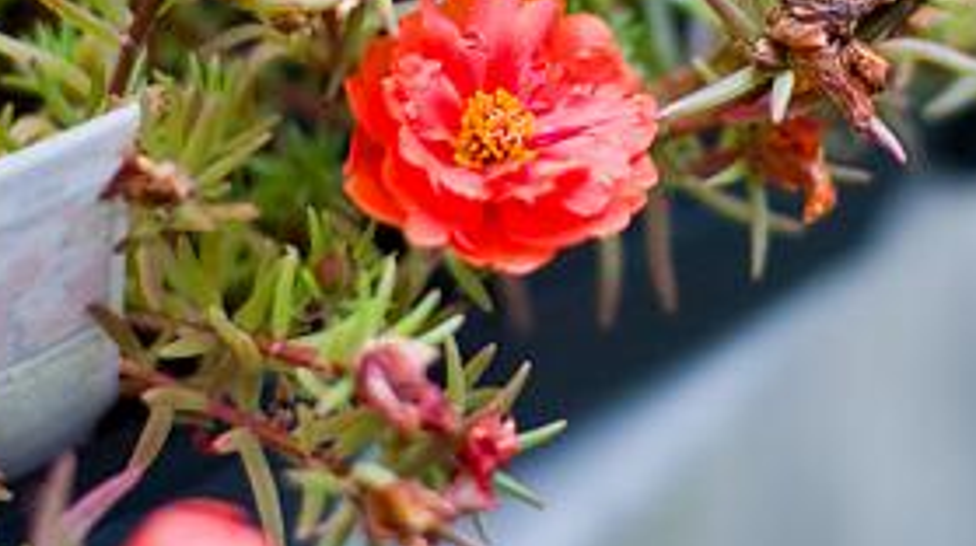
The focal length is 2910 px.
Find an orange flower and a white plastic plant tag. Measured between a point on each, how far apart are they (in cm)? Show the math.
Orange flower: pixel (498, 127), depth ≈ 43.4 cm
White plastic plant tag: pixel (29, 292), depth ≈ 42.9 cm
Difference in the image plane ≈ 7.3 cm
Depth difference = 43.4 − 42.9 = 0.5 cm
Total distance = √(difference in the image plane² + depth difference²) = √(7.3² + 0.5²) = 7.3 cm
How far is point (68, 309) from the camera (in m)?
0.440
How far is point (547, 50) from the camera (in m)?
0.443
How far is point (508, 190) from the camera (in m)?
0.422
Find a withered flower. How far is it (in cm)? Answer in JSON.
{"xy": [858, 19], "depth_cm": 42.7}
